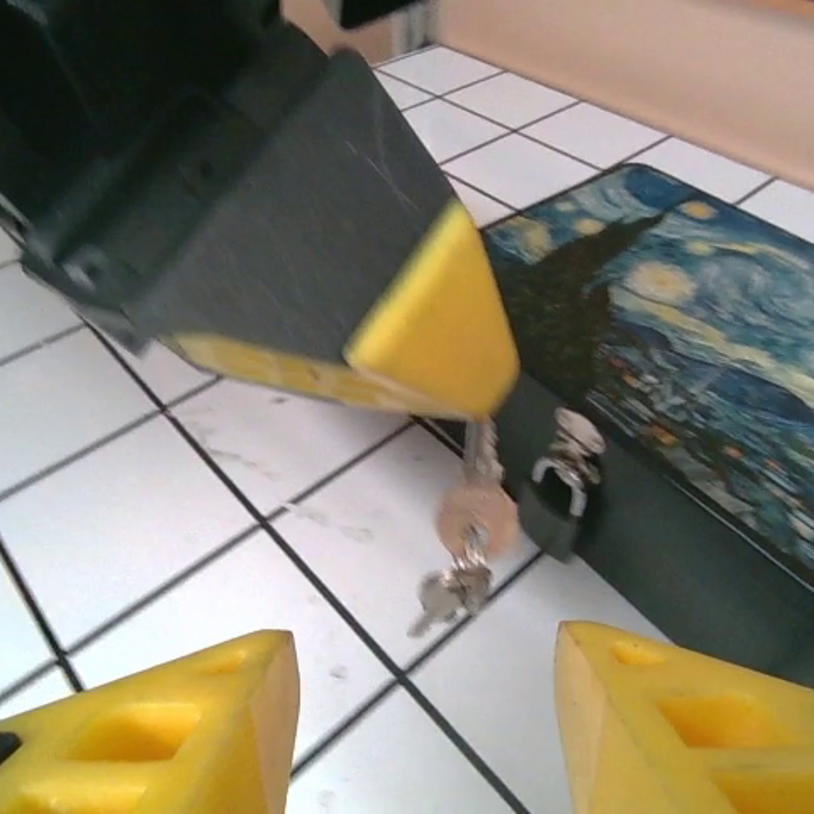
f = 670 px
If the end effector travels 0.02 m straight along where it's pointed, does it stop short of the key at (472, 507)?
yes
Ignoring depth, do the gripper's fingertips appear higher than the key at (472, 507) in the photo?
no
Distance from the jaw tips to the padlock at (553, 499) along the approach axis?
0.170 m
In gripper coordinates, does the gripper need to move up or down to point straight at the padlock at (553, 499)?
down
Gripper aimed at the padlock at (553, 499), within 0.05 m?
no
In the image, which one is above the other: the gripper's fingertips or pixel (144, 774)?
the gripper's fingertips
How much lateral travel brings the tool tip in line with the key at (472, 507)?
0.010 m to the right
